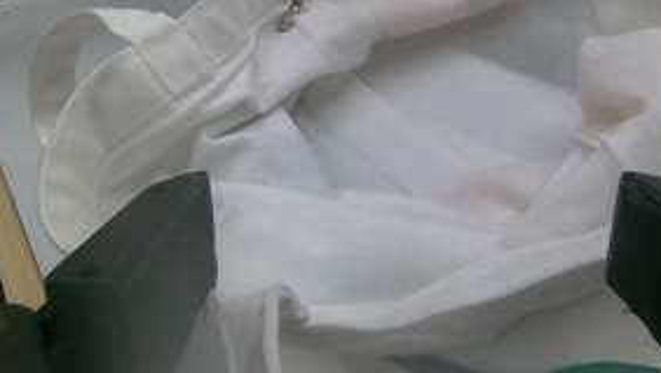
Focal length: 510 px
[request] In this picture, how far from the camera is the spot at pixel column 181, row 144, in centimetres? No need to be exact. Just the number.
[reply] 22
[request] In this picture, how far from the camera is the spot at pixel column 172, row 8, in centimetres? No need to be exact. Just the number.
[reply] 42
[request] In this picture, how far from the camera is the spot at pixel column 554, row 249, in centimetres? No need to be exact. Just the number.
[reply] 13
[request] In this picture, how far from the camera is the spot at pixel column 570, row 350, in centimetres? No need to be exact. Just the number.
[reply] 15
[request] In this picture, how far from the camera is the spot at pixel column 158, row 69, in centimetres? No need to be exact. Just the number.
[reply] 21
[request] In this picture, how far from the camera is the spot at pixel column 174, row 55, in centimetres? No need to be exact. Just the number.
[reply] 22
